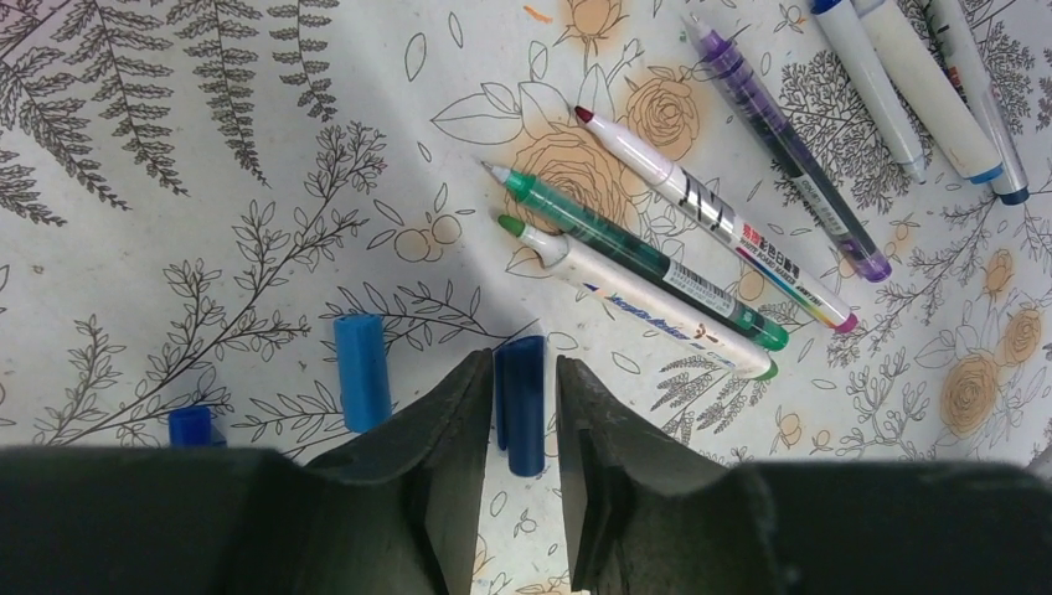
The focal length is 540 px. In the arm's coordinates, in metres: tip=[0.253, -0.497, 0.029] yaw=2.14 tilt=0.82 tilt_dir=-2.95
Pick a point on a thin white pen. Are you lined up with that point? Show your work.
Thin white pen: pixel (663, 174)
Spot straight below the gripper: (513, 365)
Error right in the picture ≈ 0.046 m
Error up in the picture ≈ 0.056 m
Picture right, in the arm's axes = (cos(yaw), sin(yaw)) = (cos(2.14), sin(2.14)) = (-0.539, 0.842)
Picture up, in the arm's axes = (-sin(yaw), cos(yaw)) = (-0.842, -0.539)
Move = error right × picture right + error up × picture up = 0.046 × (-0.539, 0.842) + 0.056 × (-0.842, -0.539) = (-0.072, 0.009) m
New position = tip + move = (0.253, -0.497) + (-0.072, 0.009) = (0.181, -0.488) m
Distance to move = √((-0.072)² + 0.009²) = 0.073 m
Lined up (within 0.02 m)? 0.073 ≥ 0.02, so no
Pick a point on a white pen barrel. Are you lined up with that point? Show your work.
White pen barrel: pixel (911, 67)
Spot straight below the gripper: (513, 365)
Error right in the picture ≈ 0.148 m
Error up in the picture ≈ 0.098 m
Picture right, in the arm's axes = (cos(yaw), sin(yaw)) = (cos(2.14), sin(2.14)) = (-0.539, 0.842)
Picture up, in the arm's axes = (-sin(yaw), cos(yaw)) = (-0.842, -0.539)
Move = error right × picture right + error up × picture up = 0.148 × (-0.539, 0.842) + 0.098 × (-0.842, -0.539) = (-0.162, 0.072) m
New position = tip + move = (0.253, -0.497) + (-0.162, 0.072) = (0.091, -0.425) m
Distance to move = √((-0.162)² + 0.072²) = 0.177 m
Lined up (within 0.02 m)? 0.177 ≥ 0.02, so no
